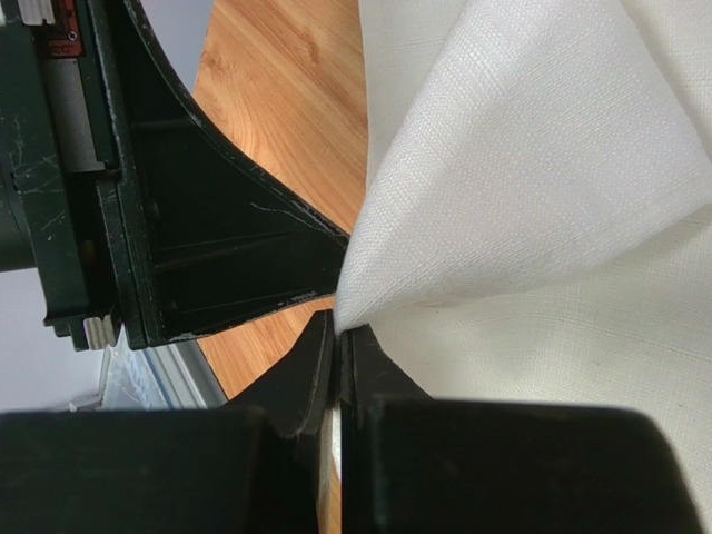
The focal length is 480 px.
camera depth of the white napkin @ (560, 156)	14.2 cm
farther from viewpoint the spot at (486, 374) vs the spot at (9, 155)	The spot at (486, 374)
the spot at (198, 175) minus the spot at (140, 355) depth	-35.4 cm
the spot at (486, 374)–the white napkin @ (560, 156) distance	9.6 cm
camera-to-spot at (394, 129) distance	21.6 cm
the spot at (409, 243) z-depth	13.4 cm
